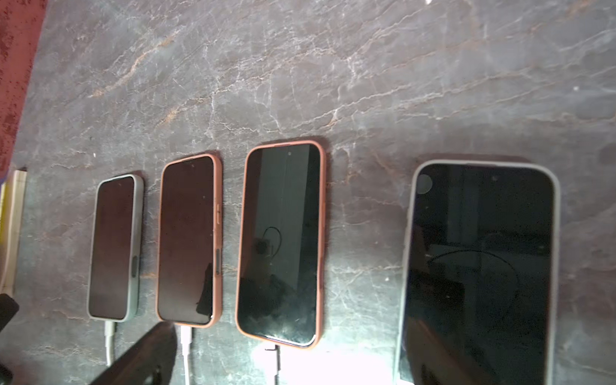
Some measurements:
which is deeper the spot at (128, 317) or the spot at (152, 29)
A. the spot at (152, 29) B. the spot at (128, 317)
A. the spot at (152, 29)
which is deeper the spot at (121, 322) or the spot at (133, 64)
A. the spot at (133, 64) B. the spot at (121, 322)
A. the spot at (133, 64)
which is deeper the spot at (179, 45) or the spot at (568, 51)
A. the spot at (568, 51) B. the spot at (179, 45)
B. the spot at (179, 45)
How far away does the spot at (143, 23) sit from the point where this was shot?
A. 13.3in B. 20.7in C. 5.6in D. 8.6in
A. 13.3in
Quick check: how far is the spot at (121, 322) from the spot at (128, 317), in inches?
0.9in.
